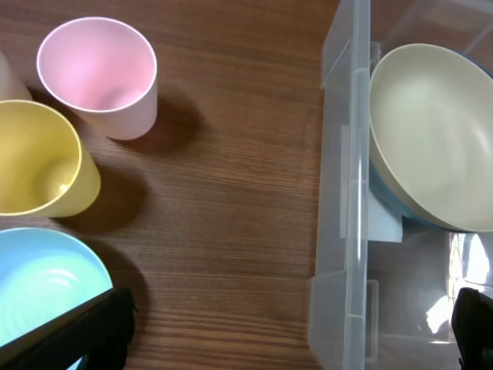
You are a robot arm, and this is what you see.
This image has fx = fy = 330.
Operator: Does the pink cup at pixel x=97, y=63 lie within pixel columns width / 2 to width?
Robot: no
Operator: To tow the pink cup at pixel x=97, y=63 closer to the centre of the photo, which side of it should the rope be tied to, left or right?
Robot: right
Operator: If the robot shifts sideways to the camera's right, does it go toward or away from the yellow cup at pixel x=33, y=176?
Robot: away from
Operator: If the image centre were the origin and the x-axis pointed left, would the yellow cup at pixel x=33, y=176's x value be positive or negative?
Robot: positive
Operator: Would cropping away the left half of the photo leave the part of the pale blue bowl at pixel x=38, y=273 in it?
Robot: no
